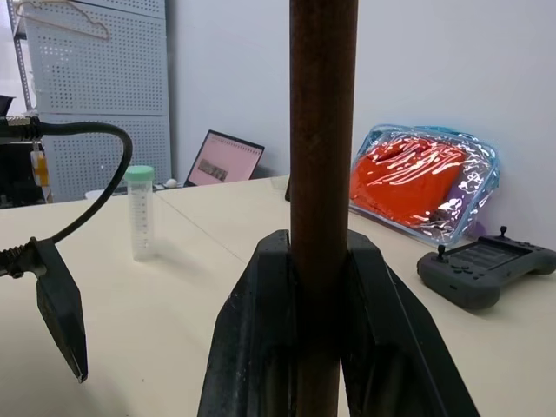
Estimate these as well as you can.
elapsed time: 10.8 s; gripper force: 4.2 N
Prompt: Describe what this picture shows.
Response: A black gripper holds a brown wooden pole upright over a pale table with a capped clear tube, a clear bag with red contents, a dark handheld controller and a tilted screen, with another black gripper-like part at the left.

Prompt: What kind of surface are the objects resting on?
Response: They are resting on a pale, cream-coloured tabletop.

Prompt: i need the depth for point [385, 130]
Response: 72.2 centimeters

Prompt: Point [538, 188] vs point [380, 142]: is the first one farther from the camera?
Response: Nope

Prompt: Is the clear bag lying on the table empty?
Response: No, there is something bright red inside it.

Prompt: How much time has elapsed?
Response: 10.8 s

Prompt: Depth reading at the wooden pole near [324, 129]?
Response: 6.5 centimeters

